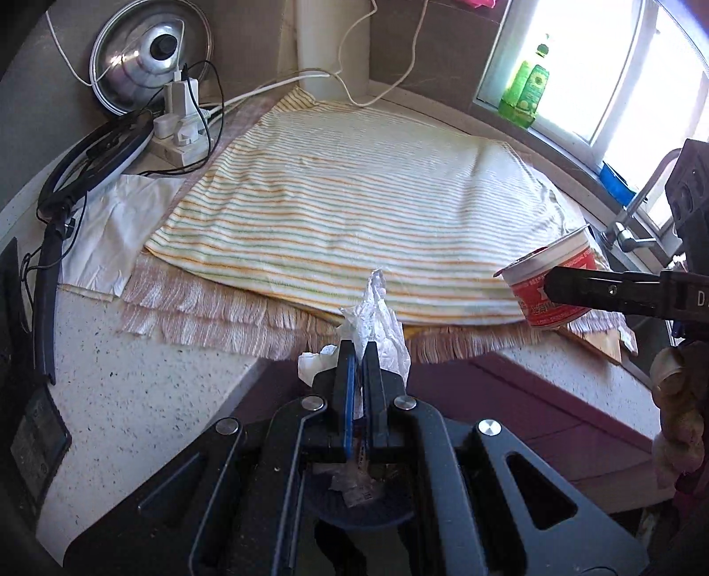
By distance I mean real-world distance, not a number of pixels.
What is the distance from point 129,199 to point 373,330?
340 millimetres

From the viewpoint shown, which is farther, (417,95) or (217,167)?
(417,95)

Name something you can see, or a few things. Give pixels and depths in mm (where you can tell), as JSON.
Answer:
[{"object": "speckled counter", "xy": [133, 399]}, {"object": "faucet", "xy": [625, 238]}, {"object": "green bottle", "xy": [527, 84], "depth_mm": 428}, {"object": "cup", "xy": [529, 294], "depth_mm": 135}, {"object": "striped cloth", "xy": [354, 208], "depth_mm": 279}, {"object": "dark blue trash basket", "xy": [354, 510]}]

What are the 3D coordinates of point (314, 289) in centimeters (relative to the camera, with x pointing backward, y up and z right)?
(-21.4, -0.7, -3.3)

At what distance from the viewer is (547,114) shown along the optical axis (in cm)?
53.3

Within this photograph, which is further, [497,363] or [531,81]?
[531,81]

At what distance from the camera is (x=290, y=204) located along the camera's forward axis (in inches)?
10.29

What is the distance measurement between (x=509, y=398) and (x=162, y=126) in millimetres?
542

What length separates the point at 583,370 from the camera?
0.728 feet

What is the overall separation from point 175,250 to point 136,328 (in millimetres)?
78

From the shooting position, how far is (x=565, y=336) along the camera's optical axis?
0.806 feet

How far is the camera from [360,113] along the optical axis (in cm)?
47.6

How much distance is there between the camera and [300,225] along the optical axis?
9.71 inches

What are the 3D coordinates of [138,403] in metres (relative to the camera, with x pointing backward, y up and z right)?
(-0.138, -0.090, -0.160)

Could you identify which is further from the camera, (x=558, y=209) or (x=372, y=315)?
(x=558, y=209)

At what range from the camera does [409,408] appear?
7.3 cm

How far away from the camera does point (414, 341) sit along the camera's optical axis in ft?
0.75

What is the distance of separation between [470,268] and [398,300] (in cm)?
8.3
